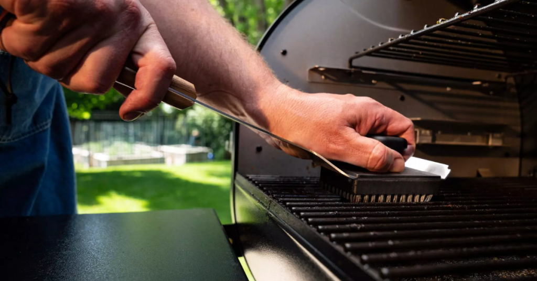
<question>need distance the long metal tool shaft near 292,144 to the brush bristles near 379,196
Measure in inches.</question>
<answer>~3.6 in</answer>
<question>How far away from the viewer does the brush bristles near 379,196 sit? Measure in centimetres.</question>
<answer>~34.0 cm</answer>
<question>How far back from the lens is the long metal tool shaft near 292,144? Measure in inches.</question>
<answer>~14.6 in</answer>
